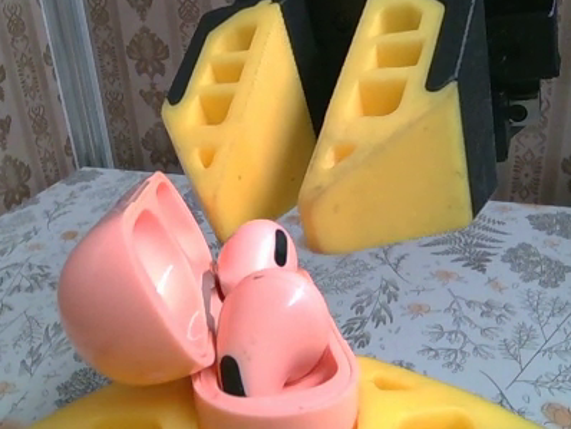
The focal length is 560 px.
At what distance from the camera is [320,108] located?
167mm

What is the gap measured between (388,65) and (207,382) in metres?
0.082

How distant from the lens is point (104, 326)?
6.2 cm

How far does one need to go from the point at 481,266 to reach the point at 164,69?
0.489 metres

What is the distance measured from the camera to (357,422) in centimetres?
7.0

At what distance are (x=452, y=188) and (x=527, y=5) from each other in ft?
0.224

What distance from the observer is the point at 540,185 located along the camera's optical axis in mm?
673

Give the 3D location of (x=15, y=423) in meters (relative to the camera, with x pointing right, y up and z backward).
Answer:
(-0.184, -0.142, -0.380)

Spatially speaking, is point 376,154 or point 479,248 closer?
point 376,154

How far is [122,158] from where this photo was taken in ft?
2.797

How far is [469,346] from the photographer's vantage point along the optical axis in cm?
42.6

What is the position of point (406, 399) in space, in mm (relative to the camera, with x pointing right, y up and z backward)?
(16, -24, -74)

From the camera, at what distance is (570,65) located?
60.2cm

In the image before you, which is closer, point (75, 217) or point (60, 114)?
point (75, 217)

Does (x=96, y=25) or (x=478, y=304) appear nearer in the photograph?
(x=478, y=304)

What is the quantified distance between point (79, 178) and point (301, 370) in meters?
0.762

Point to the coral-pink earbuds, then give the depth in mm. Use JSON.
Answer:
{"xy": [263, 330], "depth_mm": 69}

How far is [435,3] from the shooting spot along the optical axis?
0.120 metres
